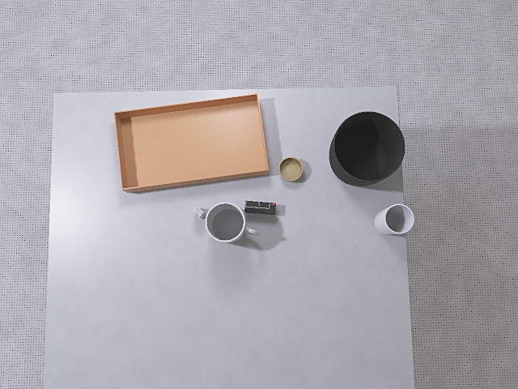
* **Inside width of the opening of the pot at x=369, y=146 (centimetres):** 15.3
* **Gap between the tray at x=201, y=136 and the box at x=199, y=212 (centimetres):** 6.1
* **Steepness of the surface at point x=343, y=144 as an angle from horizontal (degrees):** 0
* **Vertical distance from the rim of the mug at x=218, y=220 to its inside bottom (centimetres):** 10.9
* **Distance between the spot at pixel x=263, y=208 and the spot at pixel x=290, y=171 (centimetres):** 11.7
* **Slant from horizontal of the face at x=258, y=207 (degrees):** 0
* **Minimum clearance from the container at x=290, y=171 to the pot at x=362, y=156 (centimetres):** 6.5
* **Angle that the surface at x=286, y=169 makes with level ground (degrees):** 0
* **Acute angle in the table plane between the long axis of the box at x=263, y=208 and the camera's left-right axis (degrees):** 5
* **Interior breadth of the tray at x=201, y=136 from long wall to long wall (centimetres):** 18.3
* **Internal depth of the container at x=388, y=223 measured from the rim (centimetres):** 11.0
